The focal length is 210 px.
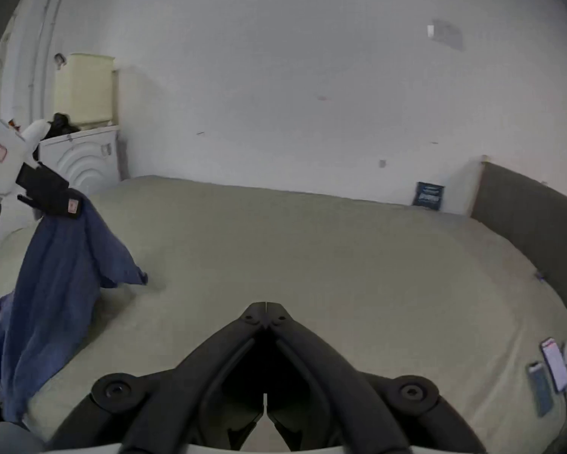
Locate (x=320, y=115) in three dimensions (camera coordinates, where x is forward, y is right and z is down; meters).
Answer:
(0.915, 0.184, -0.524)

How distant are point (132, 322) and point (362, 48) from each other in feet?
4.21

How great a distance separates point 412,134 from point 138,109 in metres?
1.57

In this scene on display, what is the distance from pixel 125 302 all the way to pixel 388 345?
1.609 ft

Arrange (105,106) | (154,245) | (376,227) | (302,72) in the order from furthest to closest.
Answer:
(105,106) → (302,72) → (376,227) → (154,245)

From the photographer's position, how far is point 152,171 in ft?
3.77

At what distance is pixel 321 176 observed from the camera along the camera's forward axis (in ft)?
3.41

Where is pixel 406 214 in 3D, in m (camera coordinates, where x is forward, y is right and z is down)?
(0.889, 0.568, -0.047)

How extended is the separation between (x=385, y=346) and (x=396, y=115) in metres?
1.00

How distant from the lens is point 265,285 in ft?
1.43

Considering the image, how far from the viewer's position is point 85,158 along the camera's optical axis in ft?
2.70

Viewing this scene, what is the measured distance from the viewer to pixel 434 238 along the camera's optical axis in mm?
671

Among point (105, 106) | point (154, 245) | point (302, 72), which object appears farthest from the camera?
point (105, 106)

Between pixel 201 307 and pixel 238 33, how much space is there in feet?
3.91

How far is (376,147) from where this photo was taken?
943mm

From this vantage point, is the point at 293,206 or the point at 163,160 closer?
the point at 293,206

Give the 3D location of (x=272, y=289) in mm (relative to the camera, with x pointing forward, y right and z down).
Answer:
(430, -21, 128)

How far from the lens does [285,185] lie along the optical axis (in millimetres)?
1084

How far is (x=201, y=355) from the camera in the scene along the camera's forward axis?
0.210ft

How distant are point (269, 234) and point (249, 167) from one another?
1.827ft

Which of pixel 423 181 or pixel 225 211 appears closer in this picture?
pixel 225 211

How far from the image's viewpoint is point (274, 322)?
0.09 m

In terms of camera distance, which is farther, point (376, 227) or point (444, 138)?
point (444, 138)
